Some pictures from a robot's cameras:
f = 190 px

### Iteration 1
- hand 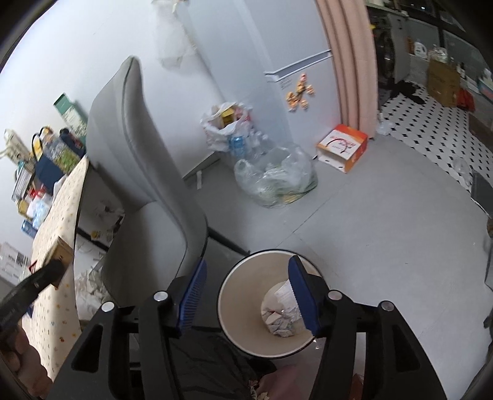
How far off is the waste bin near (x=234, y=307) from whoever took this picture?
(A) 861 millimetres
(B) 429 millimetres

B

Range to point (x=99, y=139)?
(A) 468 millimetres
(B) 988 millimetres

A


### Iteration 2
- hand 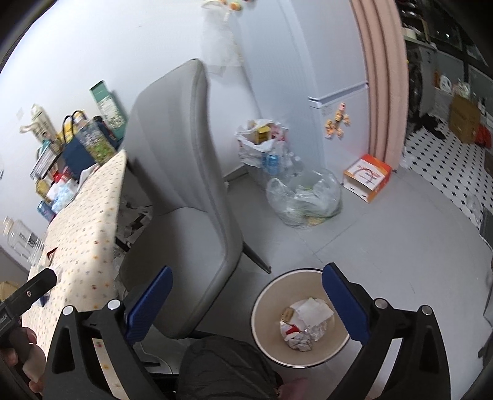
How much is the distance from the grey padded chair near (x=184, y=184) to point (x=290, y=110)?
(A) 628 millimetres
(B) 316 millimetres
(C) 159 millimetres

A

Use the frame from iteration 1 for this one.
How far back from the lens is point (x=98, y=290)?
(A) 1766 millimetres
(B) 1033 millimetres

B

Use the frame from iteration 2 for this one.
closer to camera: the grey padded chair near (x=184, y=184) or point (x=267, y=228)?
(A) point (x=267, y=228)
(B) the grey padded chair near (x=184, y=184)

B

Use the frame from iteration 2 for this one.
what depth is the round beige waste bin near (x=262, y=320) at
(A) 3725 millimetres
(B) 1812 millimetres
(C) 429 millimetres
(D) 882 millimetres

C

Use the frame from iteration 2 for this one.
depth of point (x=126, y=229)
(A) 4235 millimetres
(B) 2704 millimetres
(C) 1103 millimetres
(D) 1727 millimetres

C

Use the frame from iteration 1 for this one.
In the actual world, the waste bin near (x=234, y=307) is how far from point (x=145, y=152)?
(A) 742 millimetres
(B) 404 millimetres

B

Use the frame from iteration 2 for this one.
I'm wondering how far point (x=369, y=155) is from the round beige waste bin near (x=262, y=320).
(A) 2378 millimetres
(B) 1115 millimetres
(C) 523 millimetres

B

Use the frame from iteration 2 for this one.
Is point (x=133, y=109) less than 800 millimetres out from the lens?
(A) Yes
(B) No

A

